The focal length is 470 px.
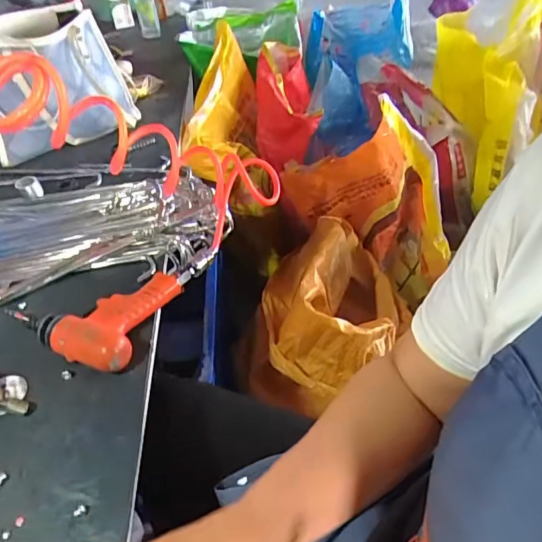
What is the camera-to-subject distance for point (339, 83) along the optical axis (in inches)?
45.56

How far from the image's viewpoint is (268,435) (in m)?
0.535

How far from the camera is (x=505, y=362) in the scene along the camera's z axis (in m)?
0.256

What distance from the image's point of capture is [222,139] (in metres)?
1.029

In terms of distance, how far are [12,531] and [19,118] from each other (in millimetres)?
361

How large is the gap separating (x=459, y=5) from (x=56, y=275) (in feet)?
8.052

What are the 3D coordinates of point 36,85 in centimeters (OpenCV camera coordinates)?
(-22.0, -17.4, 44.0)

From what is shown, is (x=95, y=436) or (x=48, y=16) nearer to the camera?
(x=95, y=436)

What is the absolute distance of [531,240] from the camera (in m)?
0.248

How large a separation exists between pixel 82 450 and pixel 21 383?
113mm

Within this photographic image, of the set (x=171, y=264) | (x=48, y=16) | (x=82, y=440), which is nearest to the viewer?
(x=82, y=440)

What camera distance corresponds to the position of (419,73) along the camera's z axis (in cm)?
214.7

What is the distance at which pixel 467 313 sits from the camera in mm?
304

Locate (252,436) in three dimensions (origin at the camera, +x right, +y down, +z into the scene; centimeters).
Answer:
(-2.1, 19.0, 53.7)

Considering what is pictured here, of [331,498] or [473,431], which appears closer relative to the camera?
[473,431]

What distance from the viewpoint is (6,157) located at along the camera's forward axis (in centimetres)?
85.8

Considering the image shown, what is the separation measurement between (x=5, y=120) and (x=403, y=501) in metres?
0.513

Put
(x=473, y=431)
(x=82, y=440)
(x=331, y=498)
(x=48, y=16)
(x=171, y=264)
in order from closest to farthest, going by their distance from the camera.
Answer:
(x=473, y=431) → (x=331, y=498) → (x=82, y=440) → (x=171, y=264) → (x=48, y=16)

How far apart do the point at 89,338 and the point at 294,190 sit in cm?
68.2

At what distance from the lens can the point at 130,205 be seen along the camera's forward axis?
26.21 inches

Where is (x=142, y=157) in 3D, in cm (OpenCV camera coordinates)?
(-23.1, -20.4, 84.3)

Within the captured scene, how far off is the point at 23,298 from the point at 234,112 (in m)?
0.641

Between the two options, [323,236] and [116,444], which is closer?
[116,444]
